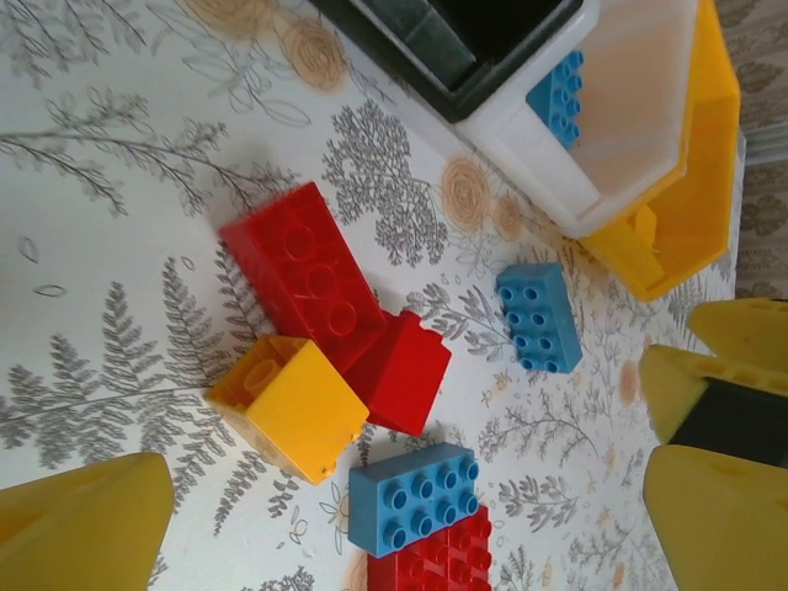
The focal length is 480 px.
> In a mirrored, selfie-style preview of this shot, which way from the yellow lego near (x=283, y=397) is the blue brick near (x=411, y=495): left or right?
Left.
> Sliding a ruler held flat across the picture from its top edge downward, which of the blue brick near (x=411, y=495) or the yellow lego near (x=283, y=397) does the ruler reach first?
The yellow lego.
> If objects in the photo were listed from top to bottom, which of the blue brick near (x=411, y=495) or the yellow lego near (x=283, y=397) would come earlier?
The yellow lego.
